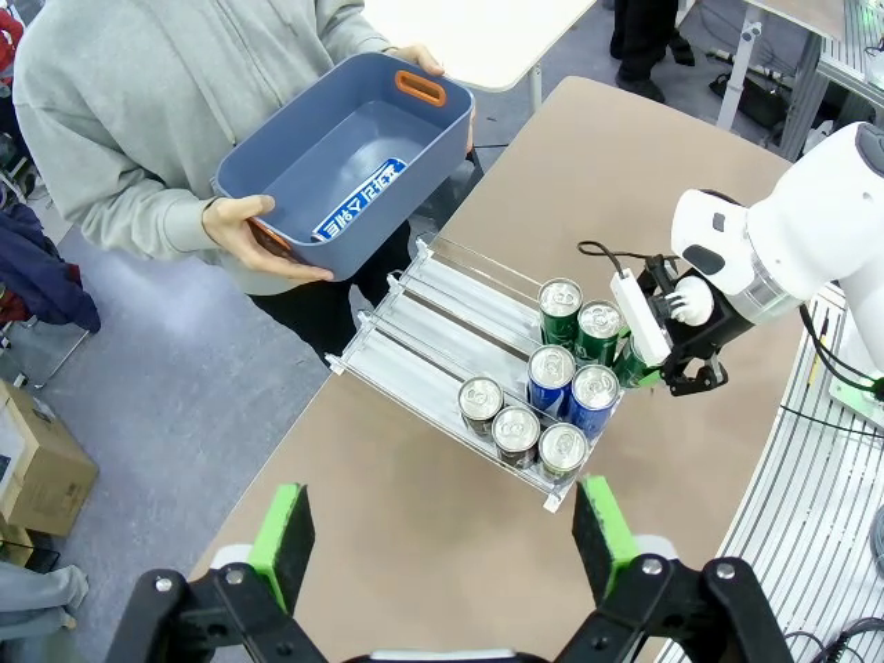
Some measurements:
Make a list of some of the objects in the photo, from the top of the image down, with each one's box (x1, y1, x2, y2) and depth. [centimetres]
white table: [363, 0, 595, 112]; 102.4 cm
blue can: [528, 345, 576, 417]; 52.9 cm
blue can: [568, 365, 620, 442]; 50.9 cm
black can: [459, 377, 504, 438]; 54.6 cm
cardboard box: [0, 381, 98, 536]; 142.4 cm
black can: [492, 406, 540, 470]; 52.2 cm

